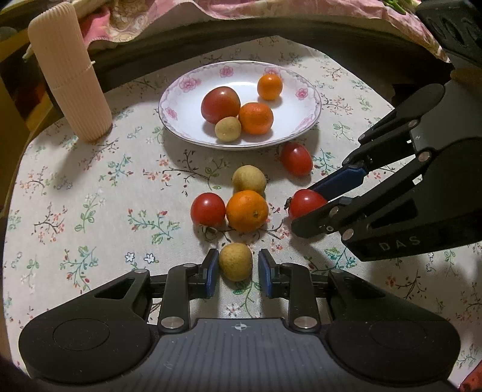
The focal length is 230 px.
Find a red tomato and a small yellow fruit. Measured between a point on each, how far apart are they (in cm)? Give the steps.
Red tomato: pixel (305, 202), depth ~ 15.8 cm
Small yellow fruit: pixel (235, 262), depth ~ 14.4 cm
Gap across the image ~ 6.4 cm
Depth gap = 15.8 - 14.4 = 1.4 cm
Total distance = sqrt(gap across the image**2 + depth gap**2) = sqrt(6.4**2 + 1.4**2) = 6.6 cm
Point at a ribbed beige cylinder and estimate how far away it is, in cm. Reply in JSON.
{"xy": [69, 72], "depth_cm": 15.5}
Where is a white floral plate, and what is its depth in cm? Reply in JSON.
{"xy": [180, 90], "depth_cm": 25.0}
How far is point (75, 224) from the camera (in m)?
0.178
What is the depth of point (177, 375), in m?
0.038
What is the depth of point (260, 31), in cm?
30.2
